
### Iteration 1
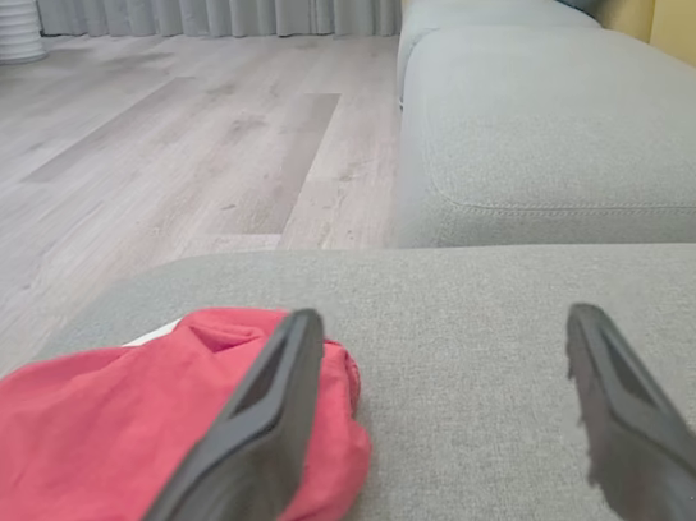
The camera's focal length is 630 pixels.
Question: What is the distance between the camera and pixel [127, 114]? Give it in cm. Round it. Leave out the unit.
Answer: 228

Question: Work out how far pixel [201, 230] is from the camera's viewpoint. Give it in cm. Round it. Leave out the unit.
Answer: 140

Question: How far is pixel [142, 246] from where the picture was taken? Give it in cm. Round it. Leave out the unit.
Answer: 136

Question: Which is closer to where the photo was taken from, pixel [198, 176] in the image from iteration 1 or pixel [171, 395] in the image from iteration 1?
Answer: pixel [171, 395] in the image from iteration 1


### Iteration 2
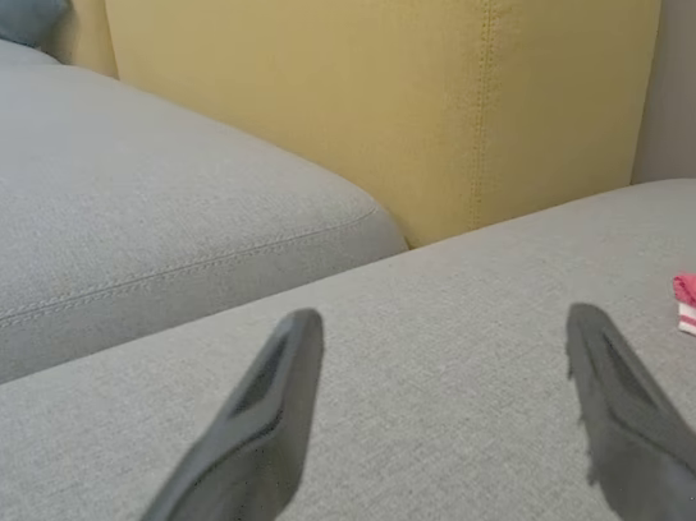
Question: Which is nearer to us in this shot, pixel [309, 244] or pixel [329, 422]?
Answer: pixel [329, 422]

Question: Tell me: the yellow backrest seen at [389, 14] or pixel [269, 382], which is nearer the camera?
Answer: pixel [269, 382]

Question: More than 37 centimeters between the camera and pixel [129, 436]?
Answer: no

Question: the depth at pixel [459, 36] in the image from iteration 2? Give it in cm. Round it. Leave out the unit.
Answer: 58


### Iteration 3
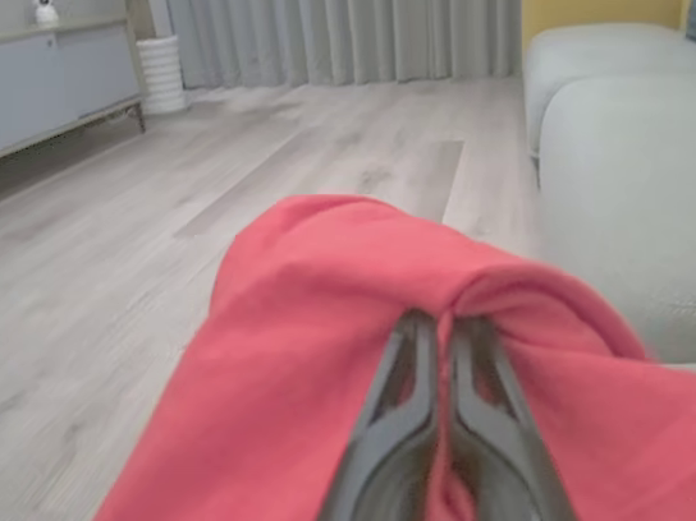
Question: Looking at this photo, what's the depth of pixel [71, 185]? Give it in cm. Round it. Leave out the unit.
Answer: 236

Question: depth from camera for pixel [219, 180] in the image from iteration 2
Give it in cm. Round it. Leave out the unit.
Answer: 63

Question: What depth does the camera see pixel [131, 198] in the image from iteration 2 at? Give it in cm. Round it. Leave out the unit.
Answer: 58

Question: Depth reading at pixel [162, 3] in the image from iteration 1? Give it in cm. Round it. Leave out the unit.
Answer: 375

